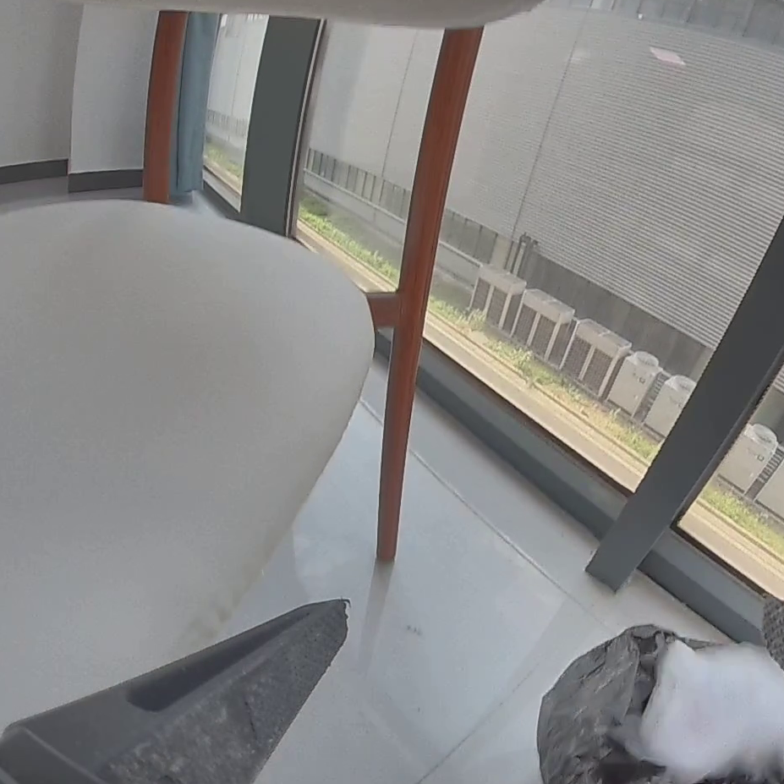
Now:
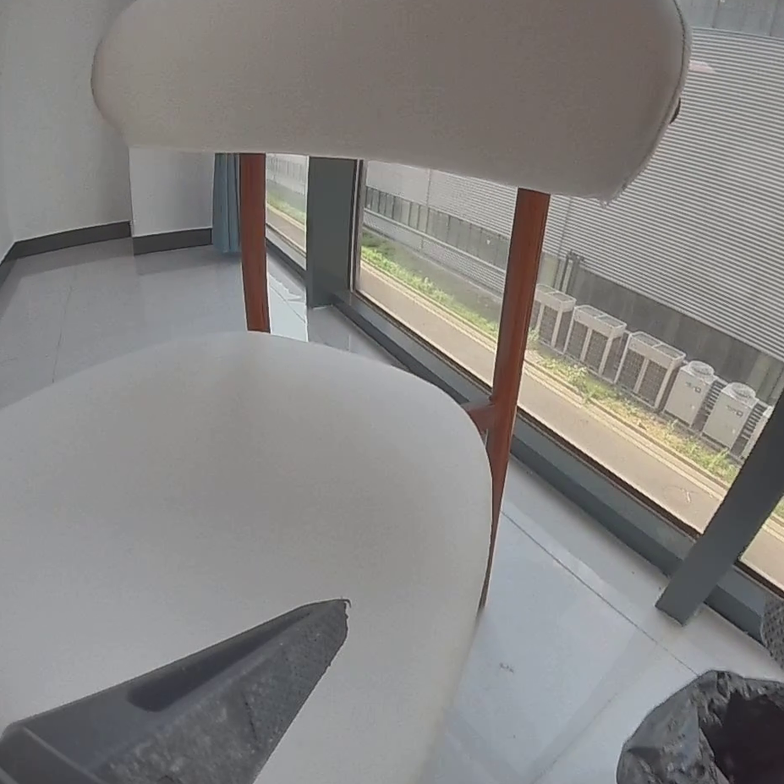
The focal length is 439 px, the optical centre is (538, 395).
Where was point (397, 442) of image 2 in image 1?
[259, 286]
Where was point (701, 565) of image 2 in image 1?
[634, 531]
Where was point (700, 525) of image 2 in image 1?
[630, 485]
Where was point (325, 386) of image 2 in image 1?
[196, 238]
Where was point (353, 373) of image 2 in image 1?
[235, 233]
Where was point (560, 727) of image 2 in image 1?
[472, 698]
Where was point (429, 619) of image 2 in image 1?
[225, 463]
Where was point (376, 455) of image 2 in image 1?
[227, 292]
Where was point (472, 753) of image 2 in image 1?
[368, 723]
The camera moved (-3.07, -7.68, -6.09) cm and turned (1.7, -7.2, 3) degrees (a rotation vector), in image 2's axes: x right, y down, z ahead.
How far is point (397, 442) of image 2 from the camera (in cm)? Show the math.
Same point in image 1: (259, 286)
Lens distortion: too large to triangulate
Estimated depth ~ 28.9 cm
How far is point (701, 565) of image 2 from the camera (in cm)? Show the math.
Same point in image 1: (634, 531)
Lens distortion: too large to triangulate
Estimated depth ~ 60.3 cm
